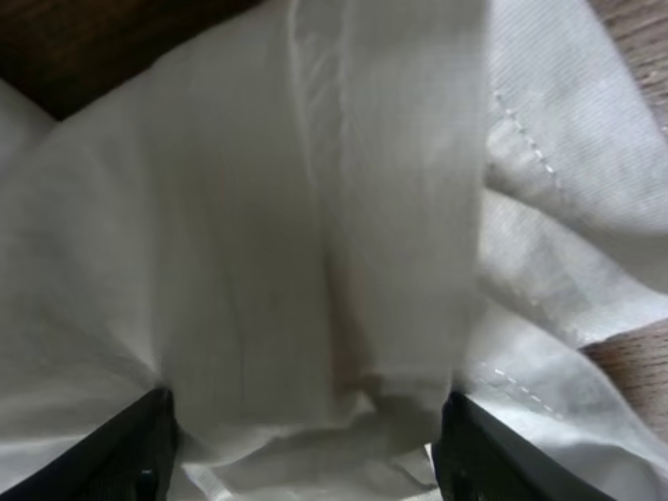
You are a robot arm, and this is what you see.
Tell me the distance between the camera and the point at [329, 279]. I'd say 7.9 cm.
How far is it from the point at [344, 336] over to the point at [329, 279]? Looks like 1.1 cm.
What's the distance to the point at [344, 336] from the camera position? 8.2 cm or so.
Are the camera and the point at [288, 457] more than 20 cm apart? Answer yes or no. no
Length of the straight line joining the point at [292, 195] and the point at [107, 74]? Roughly 3.4 cm in a straight line.
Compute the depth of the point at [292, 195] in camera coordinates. 7.3 cm, roughly.
